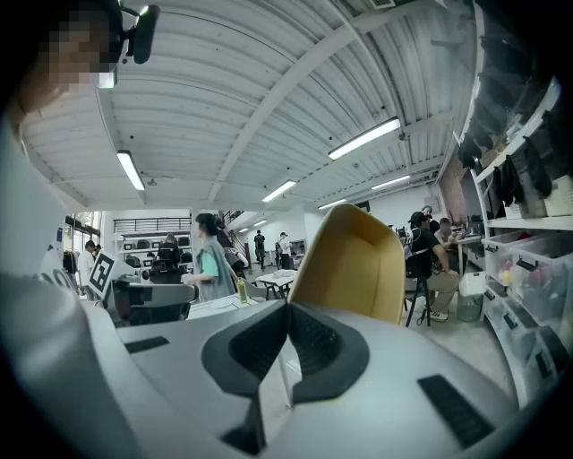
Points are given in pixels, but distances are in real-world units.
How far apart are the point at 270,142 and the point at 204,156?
1.275 meters

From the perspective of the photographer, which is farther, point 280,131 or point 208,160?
point 208,160

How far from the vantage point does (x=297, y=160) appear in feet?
9.102

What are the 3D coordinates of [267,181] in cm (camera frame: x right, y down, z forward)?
(-60.9, -141.4, 355.9)

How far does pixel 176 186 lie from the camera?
9.056 ft

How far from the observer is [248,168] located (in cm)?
278.6

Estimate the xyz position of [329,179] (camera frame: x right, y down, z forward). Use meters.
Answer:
(1.255, -1.644, 3.928)

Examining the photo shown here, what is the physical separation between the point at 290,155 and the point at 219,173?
1.569m

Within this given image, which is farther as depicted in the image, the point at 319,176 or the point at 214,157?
the point at 319,176

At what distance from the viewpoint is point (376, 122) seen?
1.693 m

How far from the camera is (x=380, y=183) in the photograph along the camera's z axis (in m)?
3.902

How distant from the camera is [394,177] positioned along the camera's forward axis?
352.8 cm

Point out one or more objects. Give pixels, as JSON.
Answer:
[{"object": "tan wall", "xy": [354, 261]}]

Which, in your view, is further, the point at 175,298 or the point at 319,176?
the point at 319,176

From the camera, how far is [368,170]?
3.505 m

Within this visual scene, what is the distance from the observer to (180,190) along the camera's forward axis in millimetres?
2958

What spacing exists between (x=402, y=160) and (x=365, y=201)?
7.282 ft

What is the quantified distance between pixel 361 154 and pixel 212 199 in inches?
156.93
